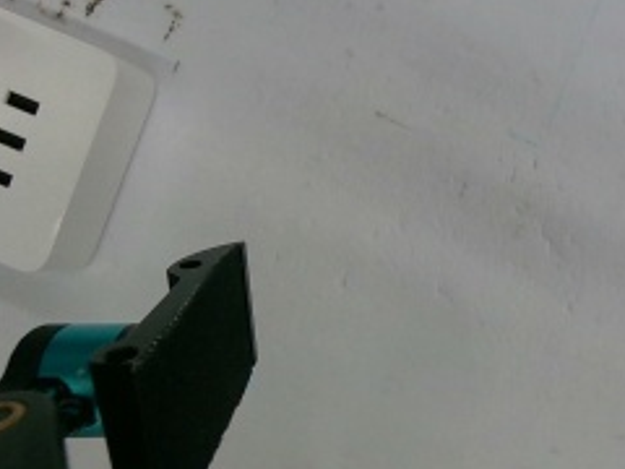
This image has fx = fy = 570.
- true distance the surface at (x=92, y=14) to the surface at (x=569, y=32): 0.193 m.
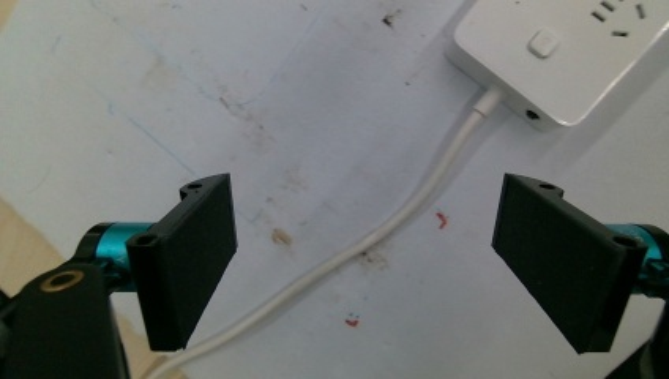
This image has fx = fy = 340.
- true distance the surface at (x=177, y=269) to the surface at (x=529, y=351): 0.244 m.
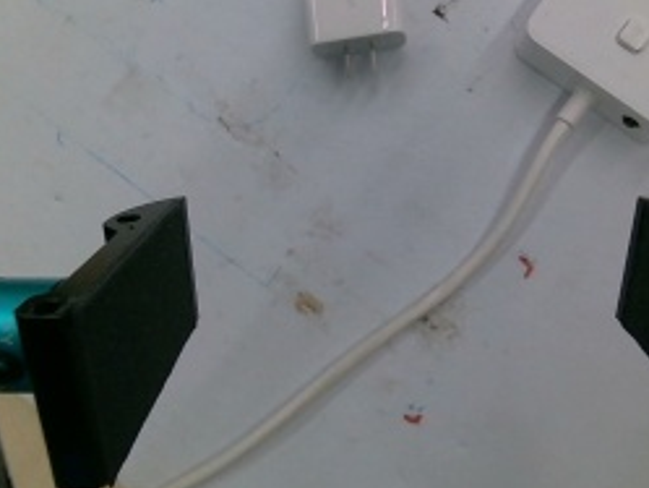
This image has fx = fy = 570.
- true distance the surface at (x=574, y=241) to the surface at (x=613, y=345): 0.055 m.
